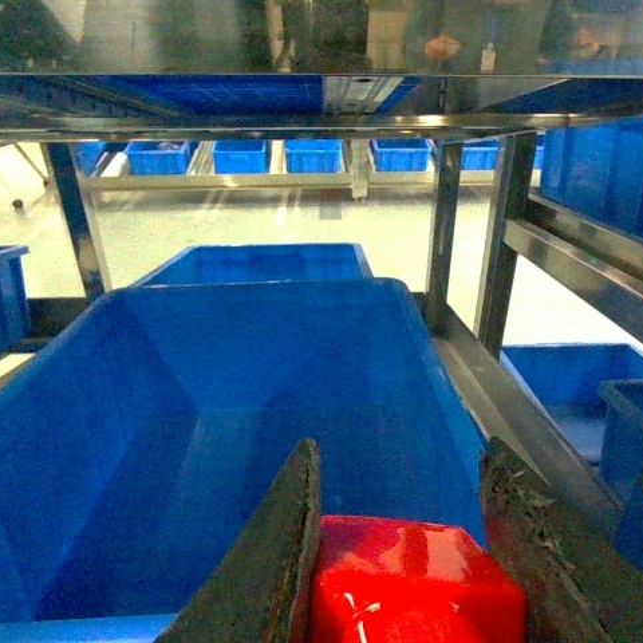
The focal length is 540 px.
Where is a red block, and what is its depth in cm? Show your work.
Pixel: (397, 582)
Edge pixels: (314, 579), (512, 579)
Span in the image = 512 - 314 = 198 px
True span ≈ 2.9 cm
Depth = focal length · true span / span in the image = 540 · 2.9 / 198 = 7.9 cm
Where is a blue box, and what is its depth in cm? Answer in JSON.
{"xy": [286, 261], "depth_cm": 106.0}
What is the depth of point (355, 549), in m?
0.082
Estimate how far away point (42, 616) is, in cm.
40.6
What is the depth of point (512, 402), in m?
0.731
